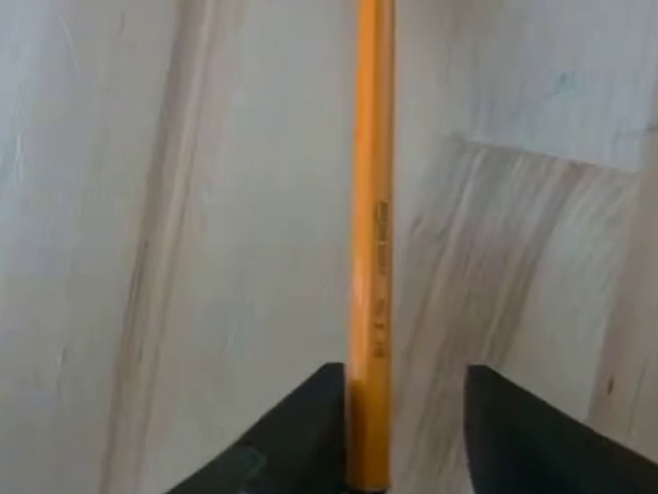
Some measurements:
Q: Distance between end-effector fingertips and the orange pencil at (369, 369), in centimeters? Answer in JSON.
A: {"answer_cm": 1.3}
